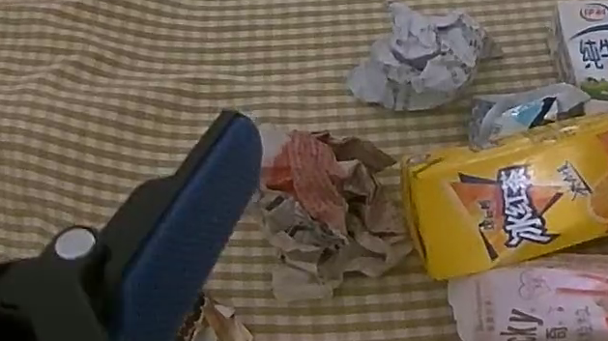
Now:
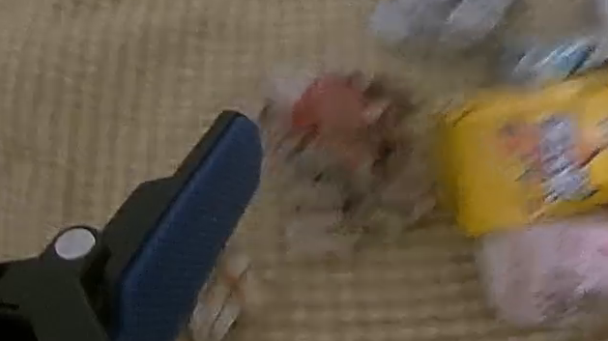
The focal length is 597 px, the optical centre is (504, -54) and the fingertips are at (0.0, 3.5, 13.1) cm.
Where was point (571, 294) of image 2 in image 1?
[538, 333]
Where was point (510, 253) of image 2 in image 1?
[478, 296]
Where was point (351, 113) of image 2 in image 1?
[325, 168]
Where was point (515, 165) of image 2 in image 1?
[478, 212]
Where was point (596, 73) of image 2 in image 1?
[557, 124]
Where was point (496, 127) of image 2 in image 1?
[458, 177]
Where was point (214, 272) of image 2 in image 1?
[206, 309]
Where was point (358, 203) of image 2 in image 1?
[336, 252]
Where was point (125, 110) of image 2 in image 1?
[125, 166]
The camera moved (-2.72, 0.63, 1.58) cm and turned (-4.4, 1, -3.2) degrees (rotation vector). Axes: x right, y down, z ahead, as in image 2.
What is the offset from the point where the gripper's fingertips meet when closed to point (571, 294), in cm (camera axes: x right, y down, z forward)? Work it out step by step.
Same point in image 1: (538, 333)
Lens distortion: too large to triangulate
Depth by eye: about 22.1 cm
Right of the camera: about 2.9 cm
Down from the camera: about 14.8 cm
Offset = (right, down, depth) - fingertips = (2.9, 14.8, 22.1) - (0.0, 3.5, 13.1) = (2.9, 11.3, 9.0) cm
If I closed now, would that point be between the fingertips? no
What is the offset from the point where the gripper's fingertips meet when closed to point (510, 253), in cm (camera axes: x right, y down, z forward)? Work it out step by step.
Same point in image 1: (478, 296)
Lens distortion: too large to triangulate
Depth by eye: about 22.8 cm
Right of the camera: about 0.3 cm
Down from the camera: about 13.0 cm
Offset = (right, down, depth) - fingertips = (0.3, 13.0, 22.8) - (0.0, 3.5, 13.1) = (0.3, 9.5, 9.7) cm
If I closed now, would that point be between the fingertips? no
